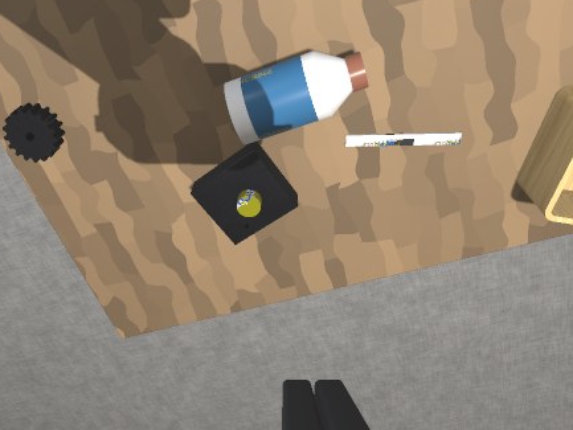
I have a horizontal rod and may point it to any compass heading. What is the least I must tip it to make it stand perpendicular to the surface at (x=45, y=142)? 89°
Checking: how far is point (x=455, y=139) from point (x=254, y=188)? 193 mm
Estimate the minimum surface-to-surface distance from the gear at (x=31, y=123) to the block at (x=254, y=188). 136 mm
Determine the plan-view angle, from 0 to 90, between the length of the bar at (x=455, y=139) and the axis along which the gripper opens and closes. 2°
